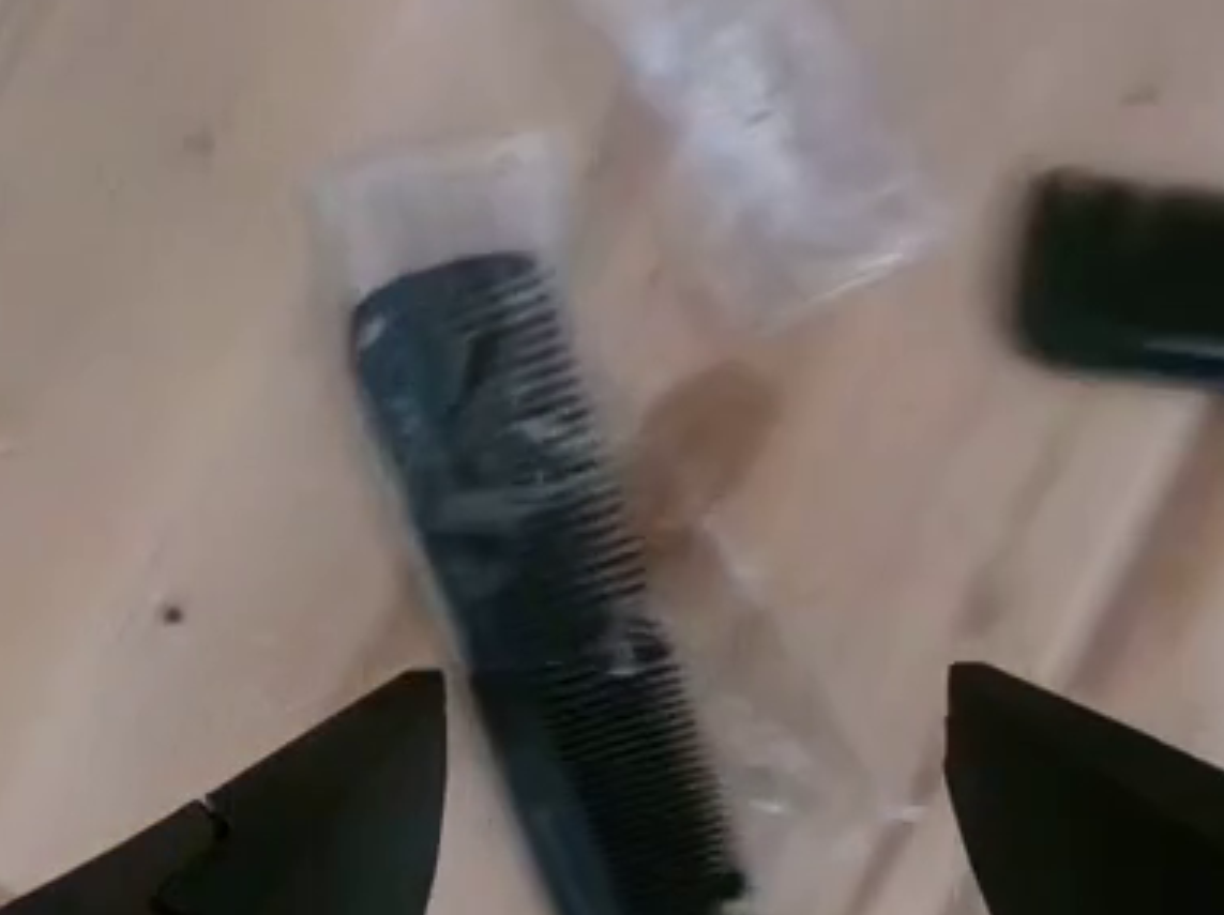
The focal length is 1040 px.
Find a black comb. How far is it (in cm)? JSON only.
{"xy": [461, 348], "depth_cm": 14.9}
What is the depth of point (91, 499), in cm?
15.1
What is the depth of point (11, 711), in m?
0.151
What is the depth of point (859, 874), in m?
0.159
